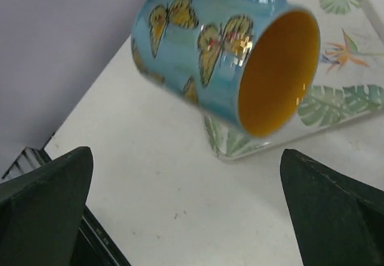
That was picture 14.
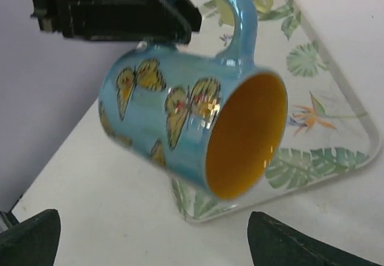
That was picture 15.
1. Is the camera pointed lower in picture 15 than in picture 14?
no
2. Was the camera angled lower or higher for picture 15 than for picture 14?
higher
